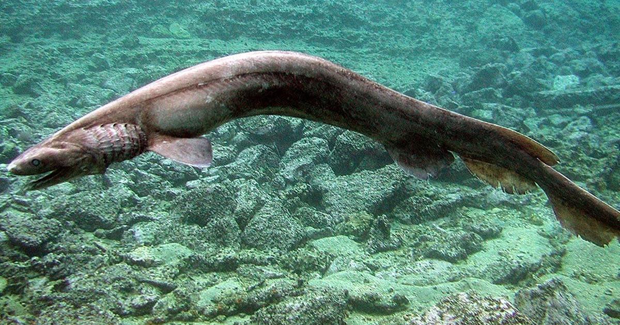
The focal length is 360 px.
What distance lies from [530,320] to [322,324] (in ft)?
6.93

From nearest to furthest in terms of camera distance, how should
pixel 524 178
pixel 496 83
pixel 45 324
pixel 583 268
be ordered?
1. pixel 524 178
2. pixel 45 324
3. pixel 583 268
4. pixel 496 83

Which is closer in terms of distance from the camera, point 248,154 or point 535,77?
point 248,154

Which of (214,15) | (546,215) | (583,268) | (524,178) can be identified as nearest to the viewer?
(524,178)

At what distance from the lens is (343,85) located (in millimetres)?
2258

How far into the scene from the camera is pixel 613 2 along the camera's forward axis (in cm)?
2986

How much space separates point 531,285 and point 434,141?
410 centimetres

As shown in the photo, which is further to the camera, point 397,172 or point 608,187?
point 608,187

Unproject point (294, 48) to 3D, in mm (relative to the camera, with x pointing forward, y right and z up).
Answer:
(19312, -846, 6085)

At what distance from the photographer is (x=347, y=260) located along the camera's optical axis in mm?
5379

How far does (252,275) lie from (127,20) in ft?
65.3

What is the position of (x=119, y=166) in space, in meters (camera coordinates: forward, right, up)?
(7.21, -3.81, -0.09)

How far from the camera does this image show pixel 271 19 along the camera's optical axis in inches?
814

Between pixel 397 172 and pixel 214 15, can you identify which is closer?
pixel 397 172

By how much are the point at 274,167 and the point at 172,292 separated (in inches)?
145

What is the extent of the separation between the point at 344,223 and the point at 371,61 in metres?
15.4

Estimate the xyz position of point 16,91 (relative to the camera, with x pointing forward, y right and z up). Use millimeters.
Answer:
(12078, -9857, 2384)

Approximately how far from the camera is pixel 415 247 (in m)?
5.84

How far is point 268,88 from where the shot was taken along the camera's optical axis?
7.06ft

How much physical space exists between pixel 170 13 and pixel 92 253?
65.2 ft

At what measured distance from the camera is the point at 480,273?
210 inches

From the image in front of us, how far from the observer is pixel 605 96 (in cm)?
1319

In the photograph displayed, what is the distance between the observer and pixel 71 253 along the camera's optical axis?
464cm
